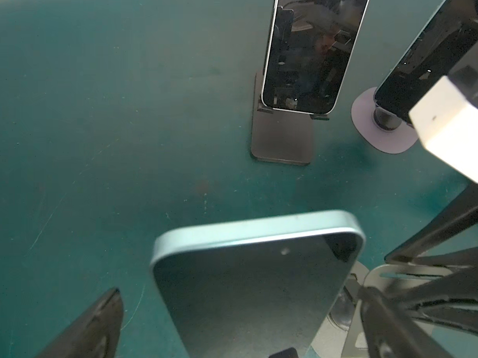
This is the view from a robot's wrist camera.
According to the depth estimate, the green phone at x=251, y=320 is 12 cm from the camera.
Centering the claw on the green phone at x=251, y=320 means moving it 1 cm to the right and 3 cm down.
